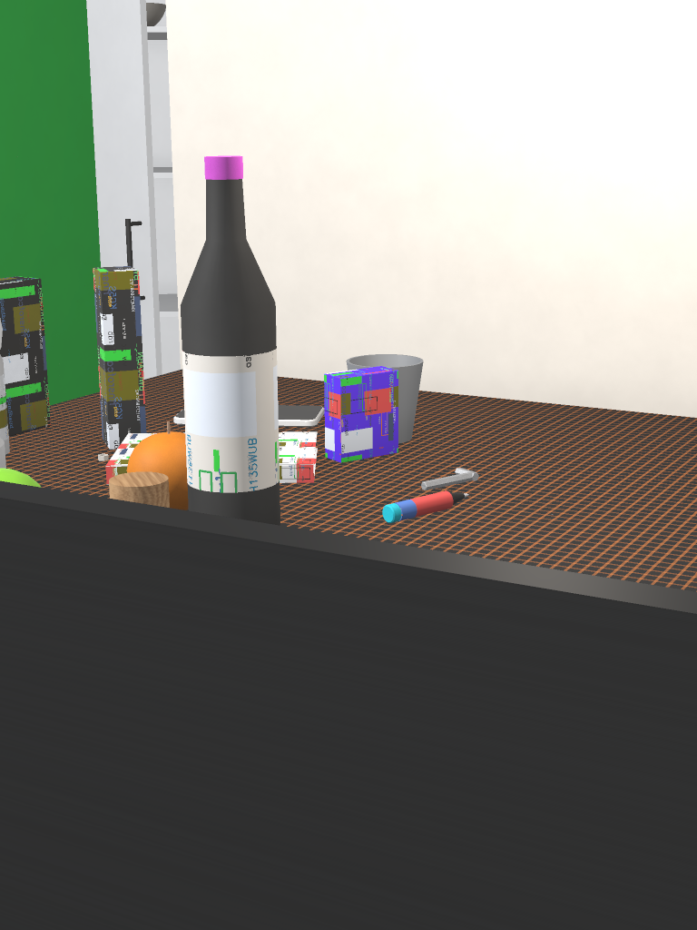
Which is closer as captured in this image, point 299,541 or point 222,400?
point 299,541

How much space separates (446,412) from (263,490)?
19.73 inches

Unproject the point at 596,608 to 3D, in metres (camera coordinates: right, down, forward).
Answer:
(0.081, 0.046, 0.445)

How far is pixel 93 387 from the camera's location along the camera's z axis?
193.7 cm

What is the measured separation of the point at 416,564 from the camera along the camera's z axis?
18.82 inches

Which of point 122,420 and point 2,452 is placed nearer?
point 2,452

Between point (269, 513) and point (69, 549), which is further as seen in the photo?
point (269, 513)

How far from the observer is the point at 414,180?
1633 millimetres

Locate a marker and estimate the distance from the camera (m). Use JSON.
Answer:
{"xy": [420, 506], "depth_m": 1.157}

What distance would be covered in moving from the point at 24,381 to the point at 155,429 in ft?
0.489

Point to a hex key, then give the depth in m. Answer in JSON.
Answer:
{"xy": [451, 479], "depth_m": 1.260}

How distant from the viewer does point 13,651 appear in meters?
0.584

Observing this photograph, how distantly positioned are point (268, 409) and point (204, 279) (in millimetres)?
114

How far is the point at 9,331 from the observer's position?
1450 millimetres

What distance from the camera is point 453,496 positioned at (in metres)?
1.183

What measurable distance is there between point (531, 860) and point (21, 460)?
3.227ft

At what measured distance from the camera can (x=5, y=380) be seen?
1.455 m

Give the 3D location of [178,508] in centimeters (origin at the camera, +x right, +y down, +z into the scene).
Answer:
(-14.5, 3.7, 116.4)

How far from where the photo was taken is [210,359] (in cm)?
107.0
